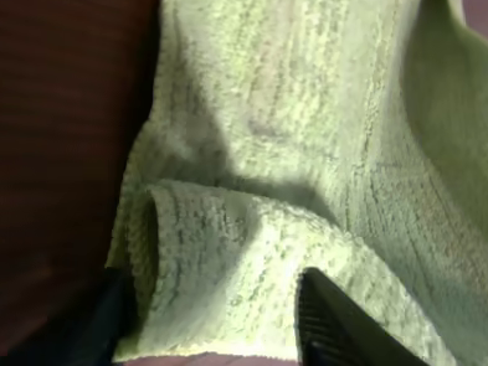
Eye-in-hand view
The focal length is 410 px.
> Tell the distance of the fingers tips to the cloth at pixel (350, 153).
(A) 65.3 cm
(B) 30.1 cm
(C) 142.0 cm
(D) 13.8 cm
(D) 13.8 cm
